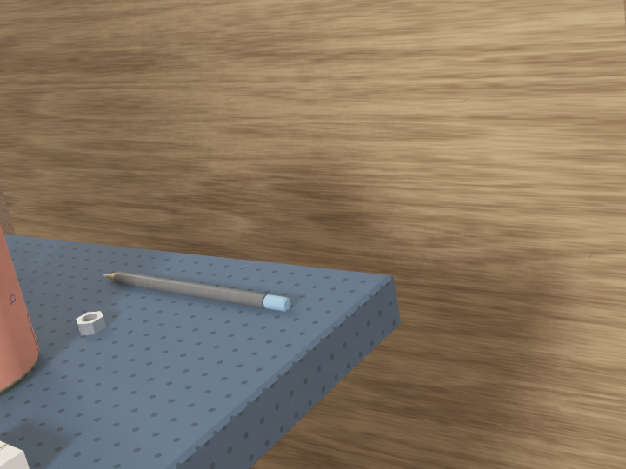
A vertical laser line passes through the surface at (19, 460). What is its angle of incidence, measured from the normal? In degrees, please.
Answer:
90
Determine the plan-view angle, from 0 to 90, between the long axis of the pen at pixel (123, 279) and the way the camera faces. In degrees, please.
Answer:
51
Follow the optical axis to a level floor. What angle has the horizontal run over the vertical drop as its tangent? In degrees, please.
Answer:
69
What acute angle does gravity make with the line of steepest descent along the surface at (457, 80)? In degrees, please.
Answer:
0
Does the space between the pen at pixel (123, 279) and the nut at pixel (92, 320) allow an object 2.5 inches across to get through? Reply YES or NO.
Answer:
NO
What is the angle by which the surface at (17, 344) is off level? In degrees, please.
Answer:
90
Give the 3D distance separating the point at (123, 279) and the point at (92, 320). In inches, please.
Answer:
2.1
